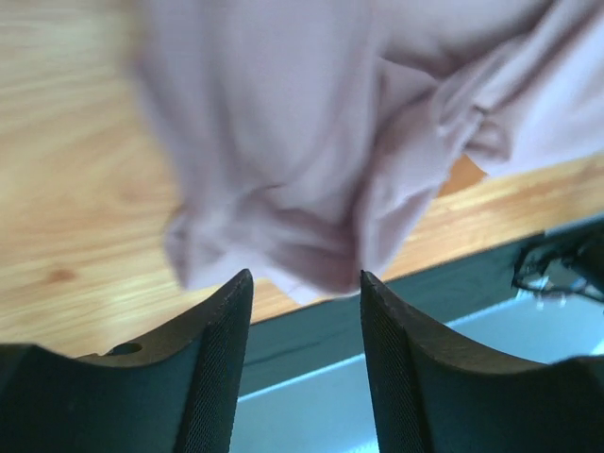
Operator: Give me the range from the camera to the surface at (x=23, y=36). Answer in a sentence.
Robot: The distance between the camera and the surface at (x=23, y=36) comes out to 157 mm.
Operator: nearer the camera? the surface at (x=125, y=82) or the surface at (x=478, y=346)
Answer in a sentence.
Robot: Of the surface at (x=125, y=82) and the surface at (x=478, y=346), the one in front from the camera's view is the surface at (x=478, y=346).
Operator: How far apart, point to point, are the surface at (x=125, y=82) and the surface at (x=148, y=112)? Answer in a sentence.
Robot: From the surface at (x=125, y=82) to the surface at (x=148, y=112) it is 18 mm.
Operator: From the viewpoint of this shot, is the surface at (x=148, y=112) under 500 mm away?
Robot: yes
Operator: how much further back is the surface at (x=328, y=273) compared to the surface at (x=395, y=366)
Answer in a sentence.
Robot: Subtracting the depth of the surface at (x=395, y=366) from that of the surface at (x=328, y=273) gives 209 mm.
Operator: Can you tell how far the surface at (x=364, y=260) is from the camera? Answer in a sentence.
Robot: The camera sees the surface at (x=364, y=260) at a depth of 296 mm.
